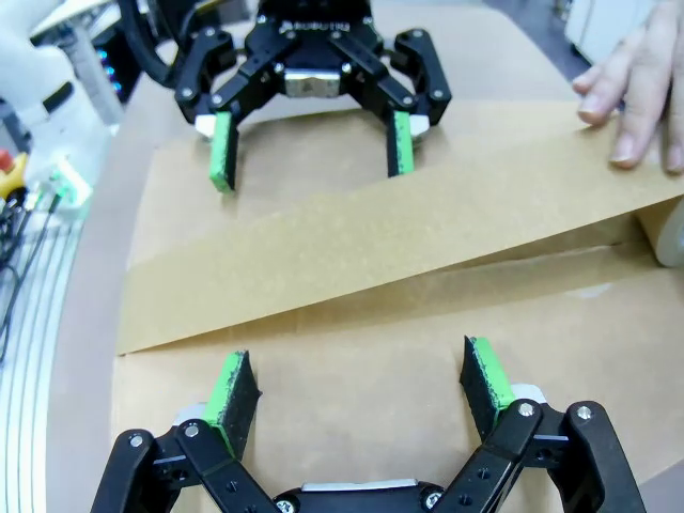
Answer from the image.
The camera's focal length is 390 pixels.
point (493, 491) depth: 0.070 m.
nearest pick (point (222, 462), point (52, 151)): Point (222, 462).
camera-to-point (133, 487) distance: 0.076 m.
camera-to-point (515, 444) distance: 0.081 m.
depth reading for point (24, 100): 0.394 m.
3D dist point (133, 487) to point (493, 491): 0.084 m.
distance camera to point (142, 456): 0.084 m.
point-to-point distance point (142, 456)–point (222, 462): 0.022 m.
